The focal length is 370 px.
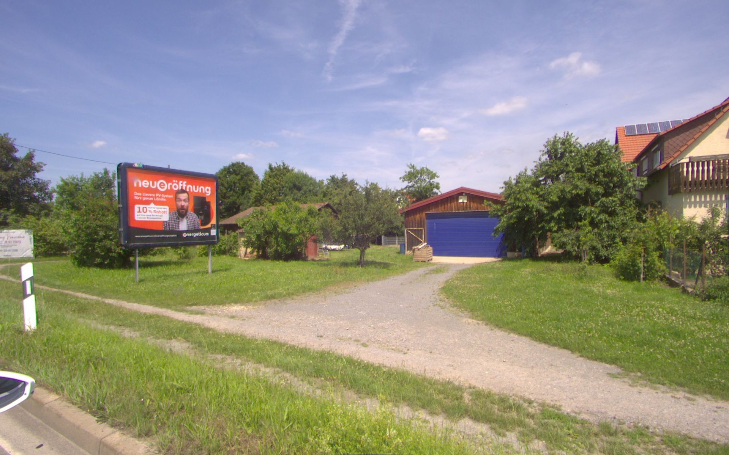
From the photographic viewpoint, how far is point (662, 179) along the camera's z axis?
18958 millimetres

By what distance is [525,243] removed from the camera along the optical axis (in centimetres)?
2156

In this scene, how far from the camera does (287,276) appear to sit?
14.0 meters

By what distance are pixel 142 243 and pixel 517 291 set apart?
41.4ft

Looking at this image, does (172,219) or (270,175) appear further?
(270,175)

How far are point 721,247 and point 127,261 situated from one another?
2537 cm

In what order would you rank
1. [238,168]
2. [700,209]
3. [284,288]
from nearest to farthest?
[284,288] < [700,209] < [238,168]

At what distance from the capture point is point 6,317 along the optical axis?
5.62 m

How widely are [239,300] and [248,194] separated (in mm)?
50146

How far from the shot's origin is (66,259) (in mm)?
21672

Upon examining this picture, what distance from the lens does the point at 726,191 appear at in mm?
14540

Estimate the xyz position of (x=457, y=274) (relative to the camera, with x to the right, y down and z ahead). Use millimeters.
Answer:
(4370, 1818, 17595)

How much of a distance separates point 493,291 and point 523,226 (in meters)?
11.2

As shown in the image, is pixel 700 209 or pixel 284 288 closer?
pixel 284 288

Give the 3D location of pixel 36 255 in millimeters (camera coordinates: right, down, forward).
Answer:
(-21523, 1347, 24437)

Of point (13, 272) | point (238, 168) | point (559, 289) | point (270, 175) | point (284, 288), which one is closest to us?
point (559, 289)

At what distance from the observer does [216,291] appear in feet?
37.1

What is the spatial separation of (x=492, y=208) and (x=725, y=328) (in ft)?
66.3

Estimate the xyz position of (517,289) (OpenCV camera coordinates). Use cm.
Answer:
(459, 159, 1120)

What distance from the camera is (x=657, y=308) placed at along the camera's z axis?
8.18m

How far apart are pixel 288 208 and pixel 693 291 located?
17884 mm

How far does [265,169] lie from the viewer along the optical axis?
5614 cm

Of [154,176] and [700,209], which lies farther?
[700,209]
